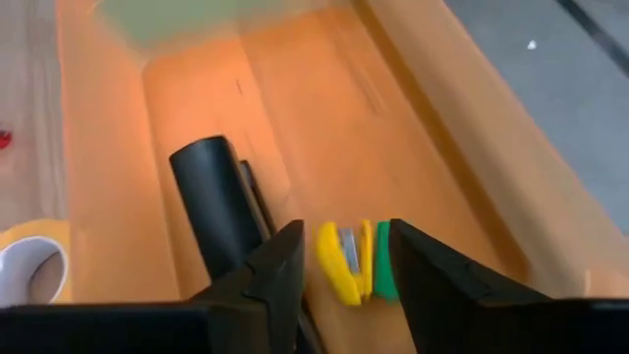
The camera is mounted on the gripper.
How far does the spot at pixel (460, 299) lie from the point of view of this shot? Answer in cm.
6.3
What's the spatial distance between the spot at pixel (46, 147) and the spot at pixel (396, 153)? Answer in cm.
22.6
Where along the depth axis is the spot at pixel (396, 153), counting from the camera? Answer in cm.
19.1
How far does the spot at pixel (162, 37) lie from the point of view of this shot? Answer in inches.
8.9
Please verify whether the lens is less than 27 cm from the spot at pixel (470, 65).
yes
